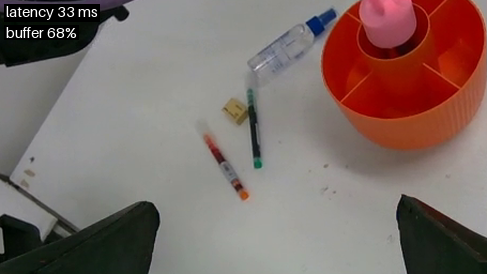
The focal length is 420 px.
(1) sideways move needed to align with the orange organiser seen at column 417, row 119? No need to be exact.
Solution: 112 millimetres right
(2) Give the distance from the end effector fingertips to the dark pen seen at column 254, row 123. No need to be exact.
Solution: 384 millimetres
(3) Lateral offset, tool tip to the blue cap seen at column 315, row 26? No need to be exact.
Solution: 37 millimetres right
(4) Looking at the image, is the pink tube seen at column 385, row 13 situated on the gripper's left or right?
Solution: right
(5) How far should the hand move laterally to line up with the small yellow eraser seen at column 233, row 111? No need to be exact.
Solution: 66 millimetres left
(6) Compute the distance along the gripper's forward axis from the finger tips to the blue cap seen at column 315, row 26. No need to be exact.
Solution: 381 millimetres
